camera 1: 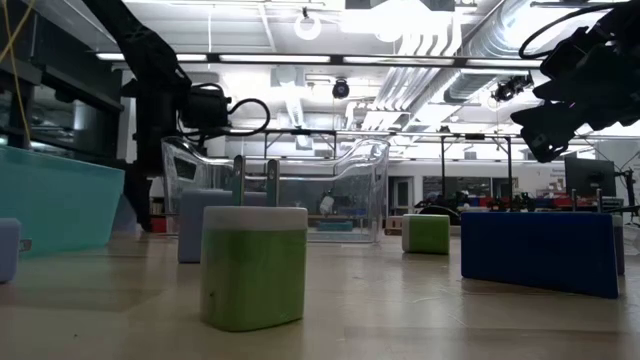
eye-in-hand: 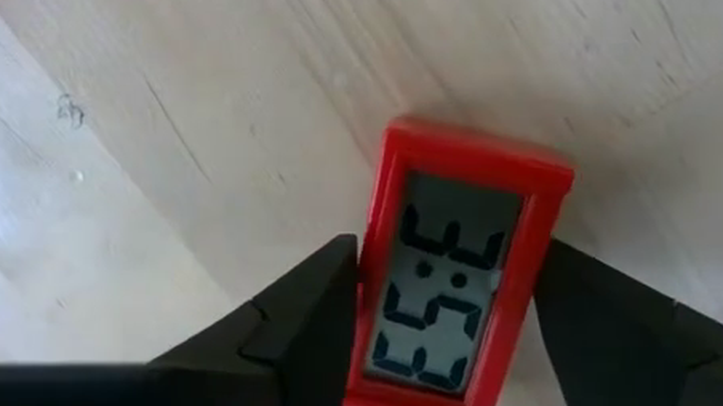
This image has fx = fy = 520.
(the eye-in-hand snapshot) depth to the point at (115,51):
5 inches
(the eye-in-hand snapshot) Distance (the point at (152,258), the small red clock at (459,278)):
3 inches
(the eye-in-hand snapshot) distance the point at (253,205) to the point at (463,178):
2 inches
